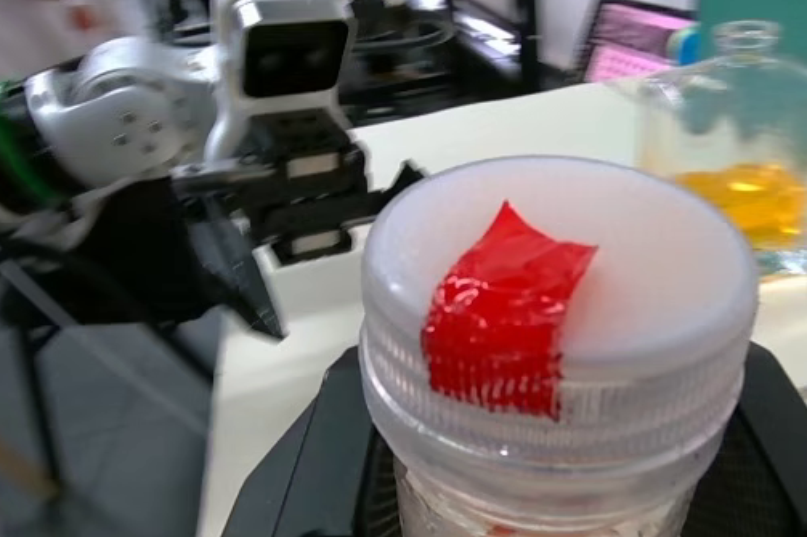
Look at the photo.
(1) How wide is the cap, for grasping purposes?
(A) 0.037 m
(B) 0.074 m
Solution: (A) 0.037 m
